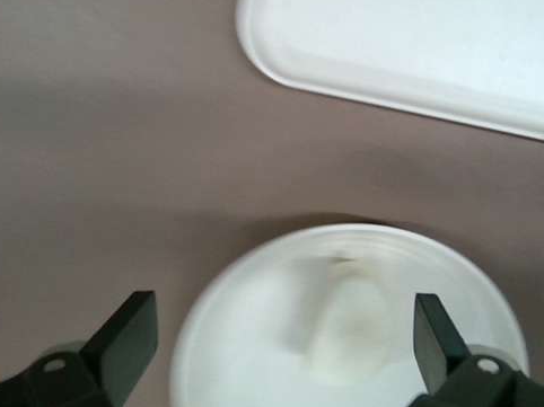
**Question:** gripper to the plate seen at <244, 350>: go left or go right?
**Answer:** Looks like left.

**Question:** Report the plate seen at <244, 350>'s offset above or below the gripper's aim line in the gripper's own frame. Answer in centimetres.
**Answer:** Go 6.3 centimetres down.

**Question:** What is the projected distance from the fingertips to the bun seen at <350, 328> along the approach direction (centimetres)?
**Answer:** I'd say 7.8 centimetres.

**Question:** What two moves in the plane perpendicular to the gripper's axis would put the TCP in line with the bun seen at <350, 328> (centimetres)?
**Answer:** Move 3.1 centimetres right and 4.3 centimetres down.

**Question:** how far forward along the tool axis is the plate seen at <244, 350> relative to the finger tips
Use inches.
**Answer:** 3.5 inches forward.

